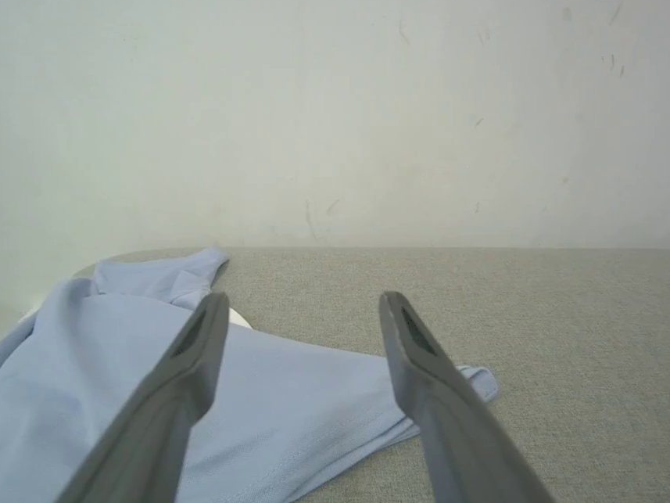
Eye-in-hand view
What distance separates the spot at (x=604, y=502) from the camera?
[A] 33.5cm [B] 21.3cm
[B] 21.3cm
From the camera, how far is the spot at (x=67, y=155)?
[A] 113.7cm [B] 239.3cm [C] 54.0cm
[C] 54.0cm
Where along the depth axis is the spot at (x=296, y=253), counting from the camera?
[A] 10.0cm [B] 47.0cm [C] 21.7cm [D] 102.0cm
[B] 47.0cm
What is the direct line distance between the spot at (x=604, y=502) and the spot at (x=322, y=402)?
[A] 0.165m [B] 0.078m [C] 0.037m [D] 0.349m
[A] 0.165m
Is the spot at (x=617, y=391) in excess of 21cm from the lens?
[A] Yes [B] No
[A] Yes
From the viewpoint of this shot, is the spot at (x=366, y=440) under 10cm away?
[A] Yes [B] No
[B] No
